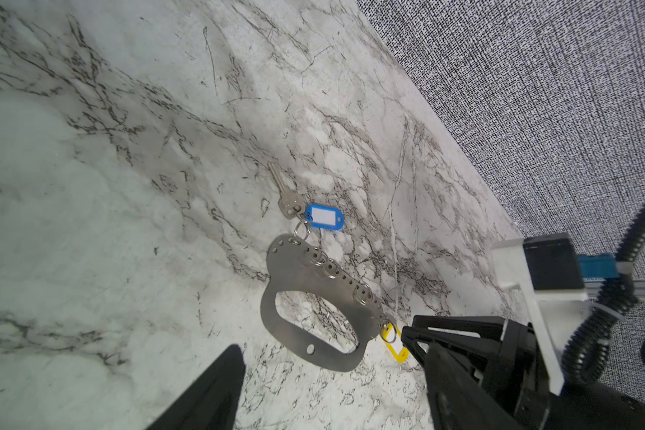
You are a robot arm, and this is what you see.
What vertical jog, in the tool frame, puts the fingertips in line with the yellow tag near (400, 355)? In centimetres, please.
Go 16.7 cm down.

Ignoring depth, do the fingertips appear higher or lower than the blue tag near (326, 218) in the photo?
In the photo, the fingertips appear lower than the blue tag near (326, 218).

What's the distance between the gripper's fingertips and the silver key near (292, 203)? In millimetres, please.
roughly 160 mm

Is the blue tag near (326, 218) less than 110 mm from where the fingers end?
no

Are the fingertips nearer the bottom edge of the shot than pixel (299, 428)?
No.

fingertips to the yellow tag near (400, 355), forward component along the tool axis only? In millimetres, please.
Approx. 121 mm.

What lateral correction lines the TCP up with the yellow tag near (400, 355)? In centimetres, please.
It's 8.0 cm to the right.

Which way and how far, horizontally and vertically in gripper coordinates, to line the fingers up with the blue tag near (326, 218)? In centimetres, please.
Shift 0.4 cm to the left and 2.3 cm down.

